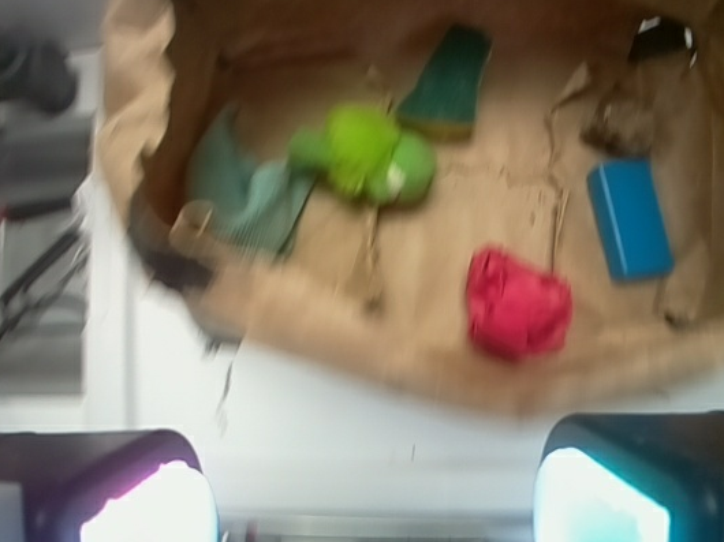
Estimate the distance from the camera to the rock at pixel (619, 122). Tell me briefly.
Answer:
22.5 centimeters, roughly.
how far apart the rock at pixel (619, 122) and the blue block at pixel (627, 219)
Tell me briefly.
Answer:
Just about 4.9 centimeters.
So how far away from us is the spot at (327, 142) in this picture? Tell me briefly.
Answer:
Its depth is about 21.6 centimeters.
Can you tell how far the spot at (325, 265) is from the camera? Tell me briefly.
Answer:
Somewhere near 24.8 centimeters.
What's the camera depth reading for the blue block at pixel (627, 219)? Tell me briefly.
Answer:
Looks like 23.2 centimeters.
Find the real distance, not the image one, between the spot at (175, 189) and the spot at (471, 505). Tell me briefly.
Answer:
The distance is about 21.7 centimeters.
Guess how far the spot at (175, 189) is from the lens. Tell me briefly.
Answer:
The spot at (175, 189) sits about 22.3 centimeters away.
